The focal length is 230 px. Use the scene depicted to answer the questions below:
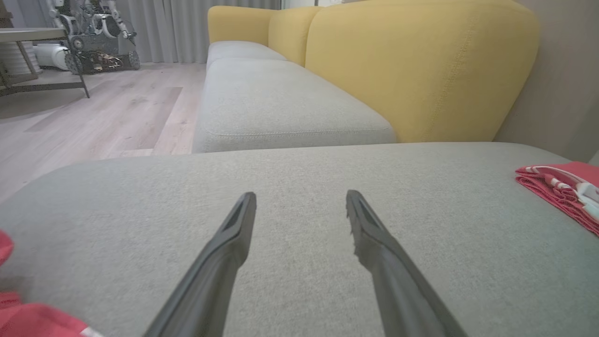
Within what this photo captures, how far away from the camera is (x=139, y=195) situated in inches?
10.61

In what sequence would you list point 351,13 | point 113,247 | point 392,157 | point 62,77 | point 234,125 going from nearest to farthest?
point 113,247 < point 392,157 < point 234,125 < point 351,13 < point 62,77

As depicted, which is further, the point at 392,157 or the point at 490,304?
the point at 392,157

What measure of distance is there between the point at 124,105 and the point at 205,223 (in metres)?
1.860

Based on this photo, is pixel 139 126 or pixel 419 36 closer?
pixel 419 36

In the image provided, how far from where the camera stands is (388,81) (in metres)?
0.744

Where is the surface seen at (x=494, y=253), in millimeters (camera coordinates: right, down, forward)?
(198, 76, 224)

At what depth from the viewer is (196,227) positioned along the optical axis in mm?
230

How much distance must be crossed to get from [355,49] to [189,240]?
0.968 meters

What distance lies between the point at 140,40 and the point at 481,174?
3.900 meters

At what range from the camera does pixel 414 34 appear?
63.6 centimetres

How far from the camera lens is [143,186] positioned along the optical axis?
11.30 inches

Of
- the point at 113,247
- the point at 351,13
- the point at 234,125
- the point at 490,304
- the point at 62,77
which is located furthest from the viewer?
the point at 62,77

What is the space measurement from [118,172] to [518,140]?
3.274 ft

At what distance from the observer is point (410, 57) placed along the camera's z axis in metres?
0.653

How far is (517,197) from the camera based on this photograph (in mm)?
309

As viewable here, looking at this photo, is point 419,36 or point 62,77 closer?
point 419,36

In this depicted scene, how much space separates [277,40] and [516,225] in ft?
7.511

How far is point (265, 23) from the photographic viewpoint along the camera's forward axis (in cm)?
238.4

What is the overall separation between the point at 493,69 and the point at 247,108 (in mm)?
643

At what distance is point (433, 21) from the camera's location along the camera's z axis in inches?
23.03

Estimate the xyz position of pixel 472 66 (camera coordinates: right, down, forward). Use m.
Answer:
(0.424, -0.276, 0.541)

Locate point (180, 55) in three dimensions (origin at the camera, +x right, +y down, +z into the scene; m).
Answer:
(-1.648, -1.709, 3.119)
